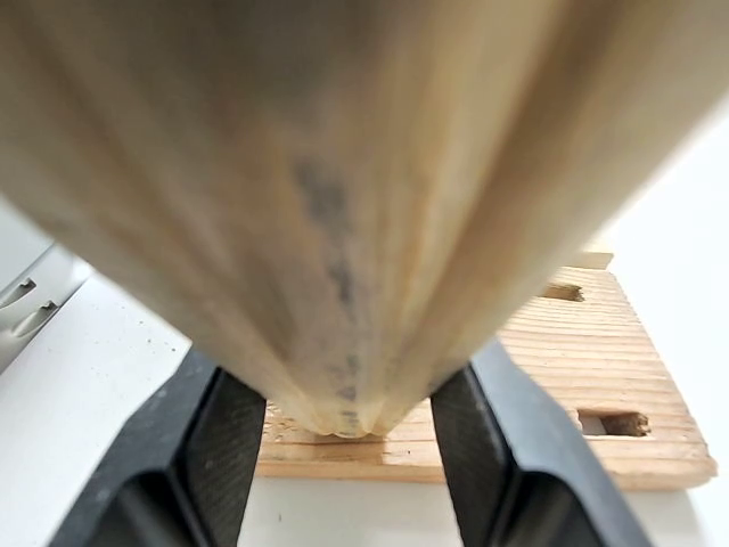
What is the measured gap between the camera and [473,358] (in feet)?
0.223

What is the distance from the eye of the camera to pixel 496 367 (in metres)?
0.067

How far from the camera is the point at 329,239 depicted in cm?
4.1

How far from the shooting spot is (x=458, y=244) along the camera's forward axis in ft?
0.141

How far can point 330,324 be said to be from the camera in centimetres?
5.4

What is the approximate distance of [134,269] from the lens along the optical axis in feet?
0.145

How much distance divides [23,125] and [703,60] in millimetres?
61

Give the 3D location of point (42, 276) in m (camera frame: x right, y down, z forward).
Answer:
(-0.177, -0.010, 0.193)

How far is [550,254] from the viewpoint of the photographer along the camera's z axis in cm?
4.5

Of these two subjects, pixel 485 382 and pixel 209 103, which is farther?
pixel 485 382

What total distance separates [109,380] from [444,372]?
187mm

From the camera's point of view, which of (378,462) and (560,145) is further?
(378,462)

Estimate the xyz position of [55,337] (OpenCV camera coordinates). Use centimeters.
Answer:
(-17.1, 2.5, 19.4)

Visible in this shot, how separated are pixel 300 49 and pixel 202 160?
0.045 feet

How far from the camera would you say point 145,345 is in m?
0.193

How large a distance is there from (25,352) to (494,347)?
0.791 feet

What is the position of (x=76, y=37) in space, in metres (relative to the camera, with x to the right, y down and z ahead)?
(-0.022, -0.020, 0.027)

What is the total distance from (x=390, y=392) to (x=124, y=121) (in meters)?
0.062

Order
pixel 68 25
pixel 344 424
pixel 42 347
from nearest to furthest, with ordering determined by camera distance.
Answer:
pixel 68 25 → pixel 344 424 → pixel 42 347

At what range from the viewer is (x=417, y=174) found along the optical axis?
1.39 inches

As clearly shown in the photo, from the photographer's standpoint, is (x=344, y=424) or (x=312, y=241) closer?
(x=312, y=241)

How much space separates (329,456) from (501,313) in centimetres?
8.5

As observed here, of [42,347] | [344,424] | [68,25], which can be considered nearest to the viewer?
[68,25]
